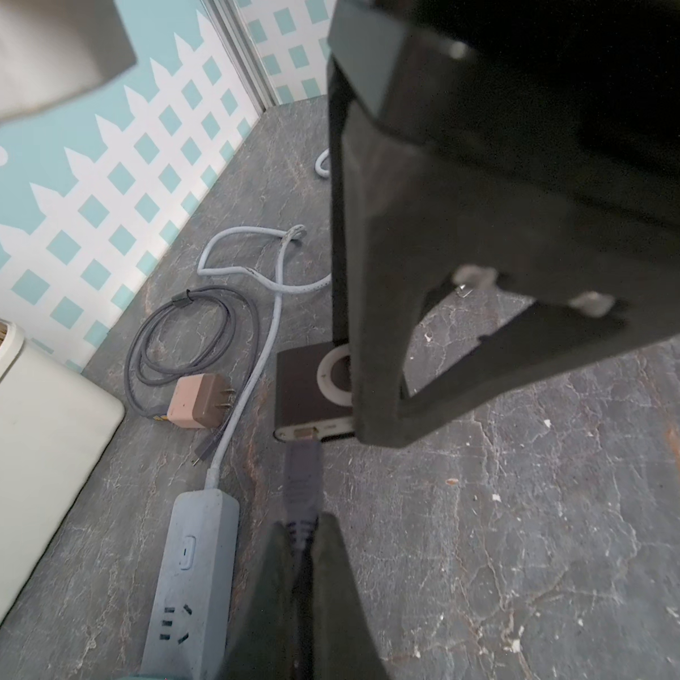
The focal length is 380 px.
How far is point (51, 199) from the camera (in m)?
0.468
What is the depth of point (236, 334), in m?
0.393
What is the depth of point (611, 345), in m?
0.068
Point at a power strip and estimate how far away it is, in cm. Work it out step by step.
Location: (190, 612)
Opposite edges: (158, 578), (230, 592)
Apparent size = √((230 − 158)² + (592 − 578)²) = 73 px
Real size ≈ 4.9 cm
Distance = focal length × real size ÷ apparent size = 380 × 4.9 ÷ 73 = 25.5 cm
